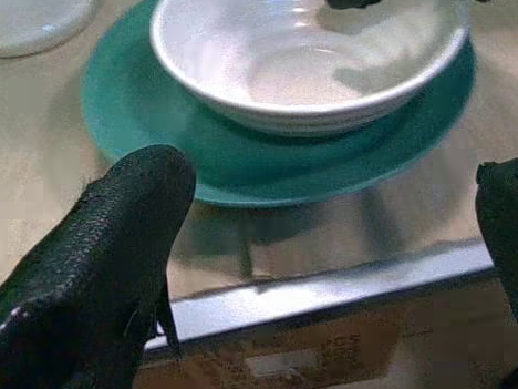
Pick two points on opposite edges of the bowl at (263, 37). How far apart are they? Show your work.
True span ≈ 14.5 cm
Edge pixels: (151, 37), (466, 37)
Span in pixels = 466 − 151 = 315 px
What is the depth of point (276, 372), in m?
0.667
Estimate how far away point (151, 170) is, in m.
0.083
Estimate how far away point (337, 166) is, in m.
0.208
